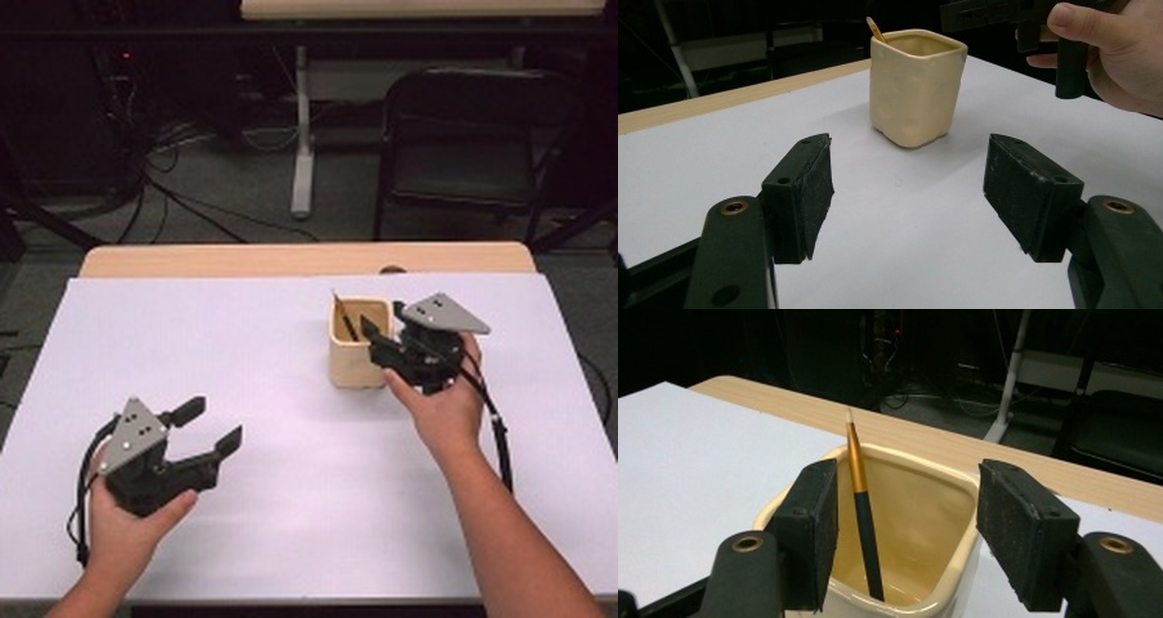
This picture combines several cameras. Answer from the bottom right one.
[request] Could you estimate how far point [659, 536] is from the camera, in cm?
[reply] 26.5 cm
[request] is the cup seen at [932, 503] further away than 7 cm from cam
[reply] Yes
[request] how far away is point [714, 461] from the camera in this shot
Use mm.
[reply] 348 mm
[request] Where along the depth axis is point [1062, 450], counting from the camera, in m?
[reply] 0.868 m
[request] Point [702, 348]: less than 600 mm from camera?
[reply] No
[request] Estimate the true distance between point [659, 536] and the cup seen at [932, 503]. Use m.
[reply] 0.230 m
